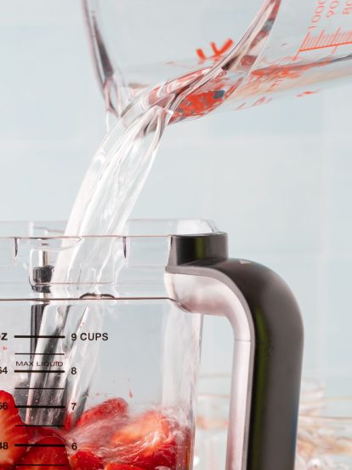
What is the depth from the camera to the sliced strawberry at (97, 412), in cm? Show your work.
Edges: (76, 421), (127, 408)
Physical size across the view ≈ 2.2 cm
Size in the image = √((127 - 76)² + (421 - 408)²) = 53 px
Focal length ≈ 2270 px
Distance from the camera = focal length × physical size / size in the image = 2270 × 2.2 / 53 = 94.2 cm
